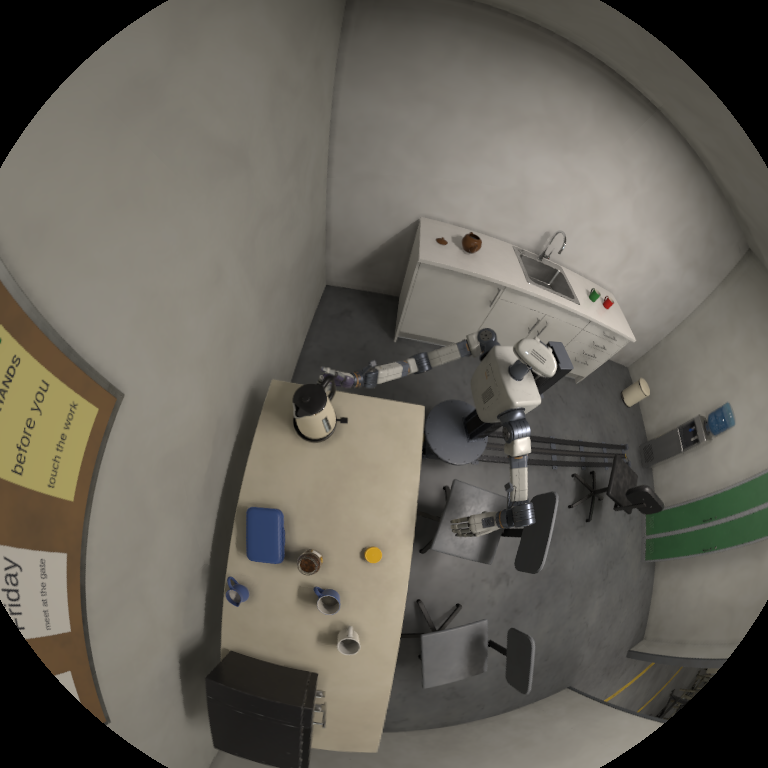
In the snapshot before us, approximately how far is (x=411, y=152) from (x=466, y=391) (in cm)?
189.5

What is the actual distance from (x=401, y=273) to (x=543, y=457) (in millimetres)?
2079

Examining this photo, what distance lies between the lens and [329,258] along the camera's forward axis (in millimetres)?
2211

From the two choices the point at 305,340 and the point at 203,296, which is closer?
the point at 203,296

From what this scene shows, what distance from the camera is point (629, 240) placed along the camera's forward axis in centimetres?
136.1

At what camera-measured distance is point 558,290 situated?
182.7 centimetres

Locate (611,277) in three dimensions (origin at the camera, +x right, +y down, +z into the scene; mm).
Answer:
(2204, -1032, 1755)

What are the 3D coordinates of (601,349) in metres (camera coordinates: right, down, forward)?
(2.021, -0.320, 1.873)

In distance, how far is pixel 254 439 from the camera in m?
0.986

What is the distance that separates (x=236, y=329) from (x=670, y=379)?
173.86 inches

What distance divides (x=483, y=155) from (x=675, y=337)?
3323mm

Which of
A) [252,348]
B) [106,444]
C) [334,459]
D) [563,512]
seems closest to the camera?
[106,444]

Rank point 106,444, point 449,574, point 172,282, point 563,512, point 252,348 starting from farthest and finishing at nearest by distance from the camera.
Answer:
point 563,512, point 449,574, point 252,348, point 172,282, point 106,444

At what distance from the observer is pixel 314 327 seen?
2229 mm

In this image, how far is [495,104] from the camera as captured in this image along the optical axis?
87.1cm

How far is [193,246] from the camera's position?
1.828 ft

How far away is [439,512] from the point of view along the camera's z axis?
5.432ft

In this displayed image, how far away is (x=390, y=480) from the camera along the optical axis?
997 millimetres

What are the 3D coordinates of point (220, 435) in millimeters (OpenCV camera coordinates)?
(-688, 217, 958)

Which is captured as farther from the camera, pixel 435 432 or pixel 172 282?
pixel 435 432

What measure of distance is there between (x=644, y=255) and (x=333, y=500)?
312.7 cm

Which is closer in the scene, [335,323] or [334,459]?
[334,459]

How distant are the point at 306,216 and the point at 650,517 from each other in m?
4.301
